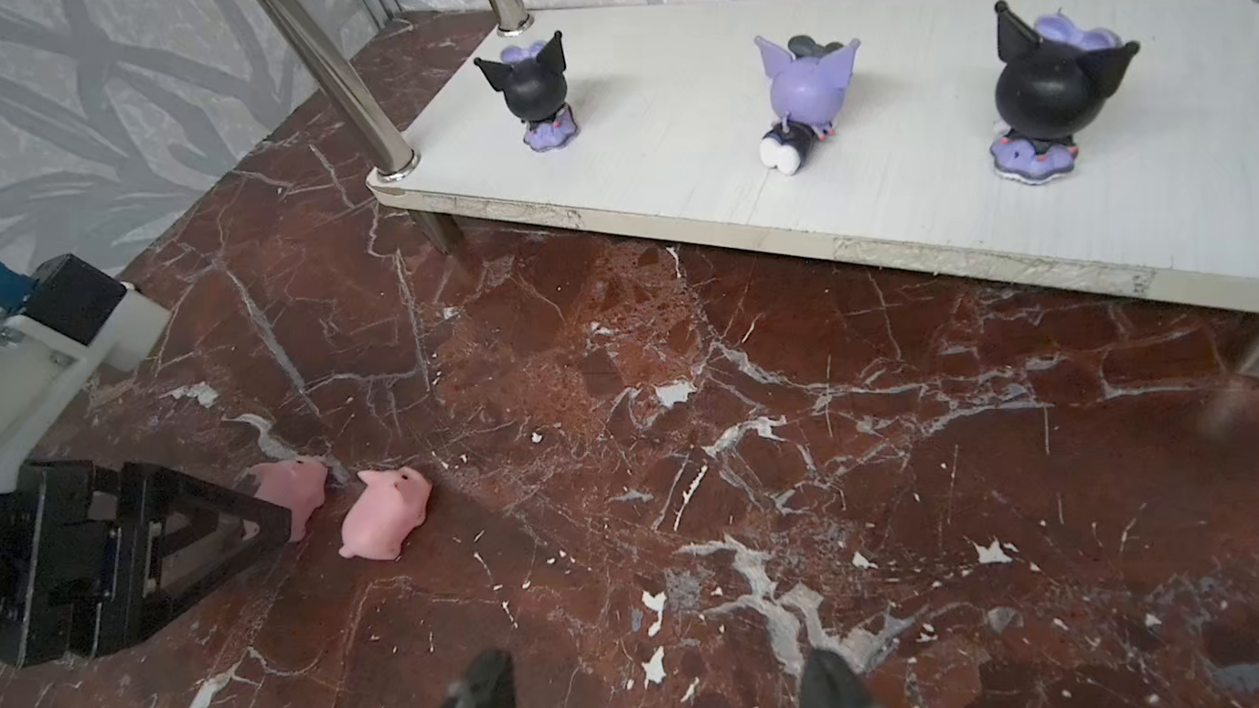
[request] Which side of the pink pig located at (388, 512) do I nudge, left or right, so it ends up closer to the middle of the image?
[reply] left
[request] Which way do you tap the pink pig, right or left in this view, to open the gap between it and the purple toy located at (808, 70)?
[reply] left
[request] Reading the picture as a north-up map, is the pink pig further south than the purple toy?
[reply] yes
